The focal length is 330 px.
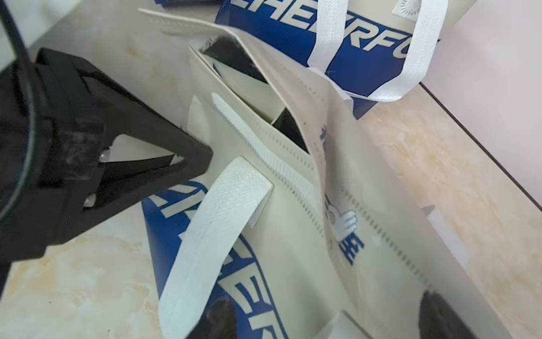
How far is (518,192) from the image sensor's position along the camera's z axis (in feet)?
1.712

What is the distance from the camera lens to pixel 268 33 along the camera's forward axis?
0.303 m

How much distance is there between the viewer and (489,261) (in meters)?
0.449

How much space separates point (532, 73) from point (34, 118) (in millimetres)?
591

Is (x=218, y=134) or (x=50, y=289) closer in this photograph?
(x=218, y=134)

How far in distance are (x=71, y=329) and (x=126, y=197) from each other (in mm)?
176

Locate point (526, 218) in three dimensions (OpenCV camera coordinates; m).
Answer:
(0.425, 0.077, 0.507)

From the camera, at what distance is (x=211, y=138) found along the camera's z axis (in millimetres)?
215

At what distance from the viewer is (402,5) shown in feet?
0.844

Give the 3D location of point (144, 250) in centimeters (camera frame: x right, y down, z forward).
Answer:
(-11.1, 6.5, 33.9)

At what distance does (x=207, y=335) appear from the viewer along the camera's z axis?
0.287 feet

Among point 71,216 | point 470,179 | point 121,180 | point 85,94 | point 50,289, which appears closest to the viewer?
point 85,94

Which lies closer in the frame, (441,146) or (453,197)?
(453,197)

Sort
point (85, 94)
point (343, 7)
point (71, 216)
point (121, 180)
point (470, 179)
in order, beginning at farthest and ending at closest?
1. point (470, 179)
2. point (343, 7)
3. point (121, 180)
4. point (71, 216)
5. point (85, 94)

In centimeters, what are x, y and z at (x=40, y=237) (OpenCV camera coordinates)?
(-8.5, 2.2, 14.7)

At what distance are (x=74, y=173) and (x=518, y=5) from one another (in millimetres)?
549

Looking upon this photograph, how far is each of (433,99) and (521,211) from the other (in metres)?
0.226

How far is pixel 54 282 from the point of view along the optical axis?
315 millimetres

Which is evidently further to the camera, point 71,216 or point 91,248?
point 91,248

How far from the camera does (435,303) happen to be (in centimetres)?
8.9

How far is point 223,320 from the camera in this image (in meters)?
0.094

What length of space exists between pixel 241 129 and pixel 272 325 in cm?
9.8

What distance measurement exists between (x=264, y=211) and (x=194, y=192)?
7.1 centimetres
